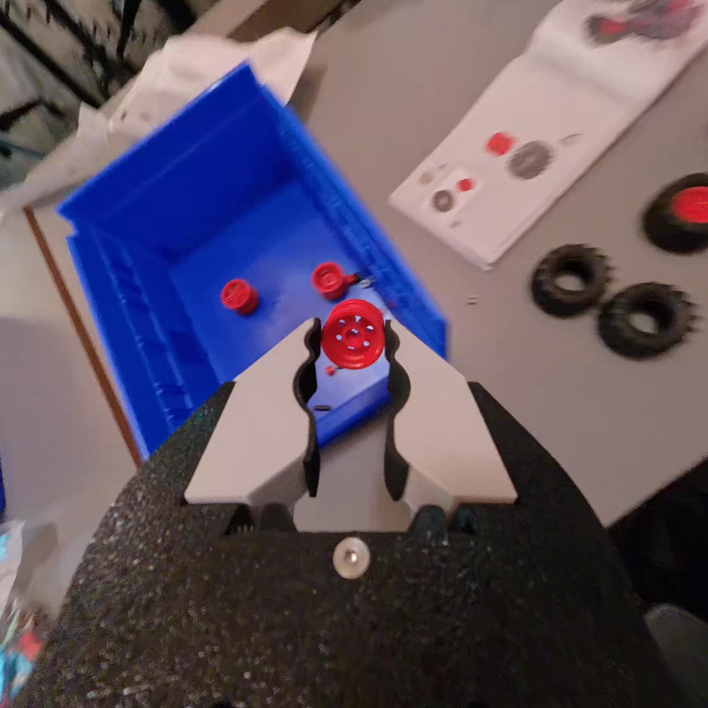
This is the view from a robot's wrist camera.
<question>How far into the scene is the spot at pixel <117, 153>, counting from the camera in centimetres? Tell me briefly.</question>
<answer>The depth is 37.8 centimetres.</answer>
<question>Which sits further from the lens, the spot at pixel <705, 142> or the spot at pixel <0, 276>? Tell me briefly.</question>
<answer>That would be the spot at pixel <0, 276>.</answer>
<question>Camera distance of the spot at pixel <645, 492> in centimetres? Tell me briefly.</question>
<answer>The spot at pixel <645, 492> sits about 22.1 centimetres away.</answer>
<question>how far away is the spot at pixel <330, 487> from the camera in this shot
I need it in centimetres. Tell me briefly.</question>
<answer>Depth: 27.0 centimetres.</answer>
